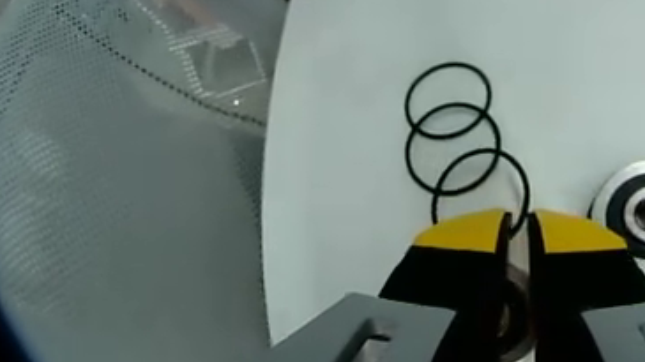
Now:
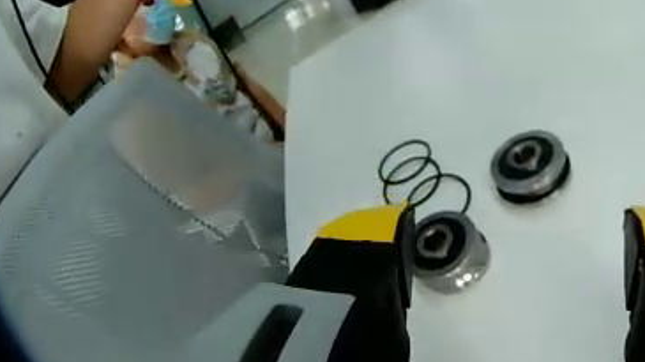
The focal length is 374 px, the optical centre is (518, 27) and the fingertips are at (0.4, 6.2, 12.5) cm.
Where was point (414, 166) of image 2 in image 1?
[461, 118]
